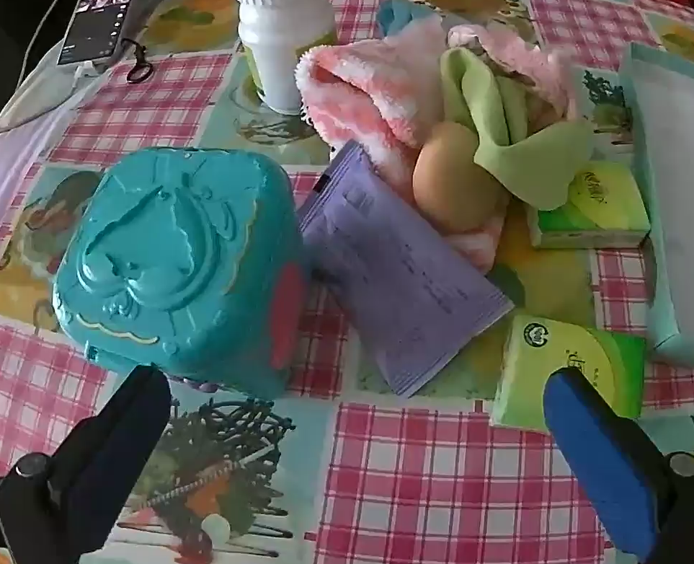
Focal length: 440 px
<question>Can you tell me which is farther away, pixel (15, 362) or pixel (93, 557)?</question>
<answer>pixel (15, 362)</answer>
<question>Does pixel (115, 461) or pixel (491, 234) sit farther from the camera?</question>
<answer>pixel (491, 234)</answer>
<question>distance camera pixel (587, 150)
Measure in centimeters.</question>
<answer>18.7</answer>
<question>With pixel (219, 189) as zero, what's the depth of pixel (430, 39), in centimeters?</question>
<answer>8.0</answer>
